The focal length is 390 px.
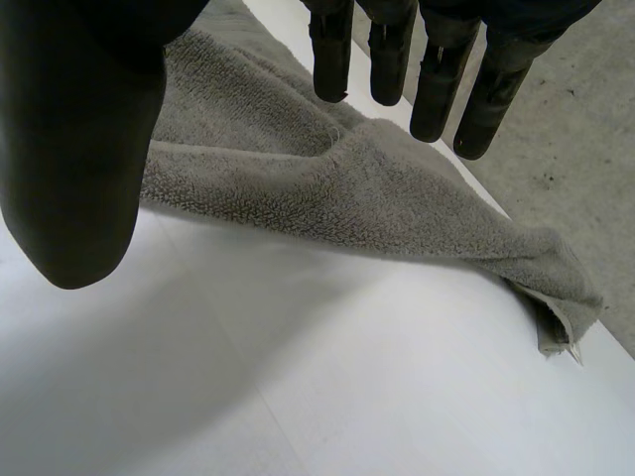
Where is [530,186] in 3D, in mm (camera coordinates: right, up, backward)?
(320, 71, -575)

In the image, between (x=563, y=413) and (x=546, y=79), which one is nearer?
(x=563, y=413)

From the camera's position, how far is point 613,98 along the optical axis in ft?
1.634

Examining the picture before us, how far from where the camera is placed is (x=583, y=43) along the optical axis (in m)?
0.506

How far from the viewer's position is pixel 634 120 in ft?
1.608

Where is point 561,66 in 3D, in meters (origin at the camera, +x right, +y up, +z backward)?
(0.336, 0.228, -0.526)

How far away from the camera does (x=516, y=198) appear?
59.0 cm

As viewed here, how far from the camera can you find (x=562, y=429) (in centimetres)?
30.4

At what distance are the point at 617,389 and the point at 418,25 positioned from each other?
1.875 ft

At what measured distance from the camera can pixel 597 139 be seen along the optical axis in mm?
516

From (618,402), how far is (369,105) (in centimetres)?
44.0

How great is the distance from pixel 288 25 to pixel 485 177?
36.9cm

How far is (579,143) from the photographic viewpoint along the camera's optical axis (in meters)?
0.528

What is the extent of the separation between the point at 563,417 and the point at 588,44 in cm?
46.5

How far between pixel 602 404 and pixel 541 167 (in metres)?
0.326

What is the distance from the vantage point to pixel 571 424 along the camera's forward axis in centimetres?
31.8

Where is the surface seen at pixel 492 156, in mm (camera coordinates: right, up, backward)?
(275, 121, -598)

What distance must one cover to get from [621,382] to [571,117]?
1.117 ft

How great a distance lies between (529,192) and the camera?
1.895 ft
